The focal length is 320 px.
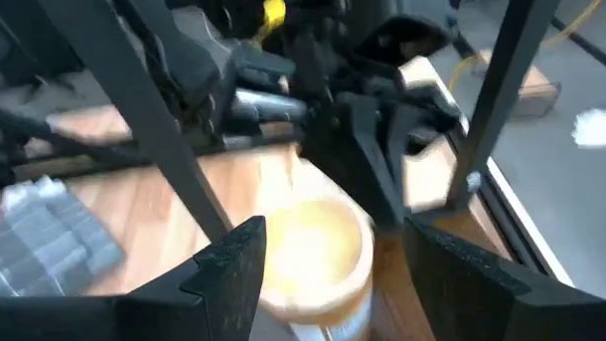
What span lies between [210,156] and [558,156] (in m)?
1.522

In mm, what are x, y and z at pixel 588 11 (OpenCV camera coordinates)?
(1814, -1011, 2026)

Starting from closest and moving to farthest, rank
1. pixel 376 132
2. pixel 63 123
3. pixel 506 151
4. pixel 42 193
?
pixel 376 132 → pixel 42 193 → pixel 63 123 → pixel 506 151

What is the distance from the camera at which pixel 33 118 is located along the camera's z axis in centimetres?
45.1

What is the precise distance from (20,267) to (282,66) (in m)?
0.403

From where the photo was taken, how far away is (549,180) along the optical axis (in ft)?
4.267

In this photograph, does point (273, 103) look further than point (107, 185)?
No

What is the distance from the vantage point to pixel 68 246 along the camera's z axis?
1.282ft

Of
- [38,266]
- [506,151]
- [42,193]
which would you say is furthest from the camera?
[506,151]

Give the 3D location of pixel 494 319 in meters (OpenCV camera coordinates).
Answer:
(0.037, 0.029, 0.062)

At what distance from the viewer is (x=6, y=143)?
55.4 centimetres

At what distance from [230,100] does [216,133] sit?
0.86 inches

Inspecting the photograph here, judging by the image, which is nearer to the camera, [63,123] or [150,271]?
[150,271]

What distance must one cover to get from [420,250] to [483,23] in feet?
8.376

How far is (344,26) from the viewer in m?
0.214

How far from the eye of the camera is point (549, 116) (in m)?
1.523

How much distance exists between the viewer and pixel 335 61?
207 millimetres

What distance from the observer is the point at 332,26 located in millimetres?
220

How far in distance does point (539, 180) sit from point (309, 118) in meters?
1.477

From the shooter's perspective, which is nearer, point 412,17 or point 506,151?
point 412,17

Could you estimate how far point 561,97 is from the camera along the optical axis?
5.227 ft

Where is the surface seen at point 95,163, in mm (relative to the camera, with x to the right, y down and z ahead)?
(-333, -11, 516)

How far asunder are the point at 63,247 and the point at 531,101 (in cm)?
180.3
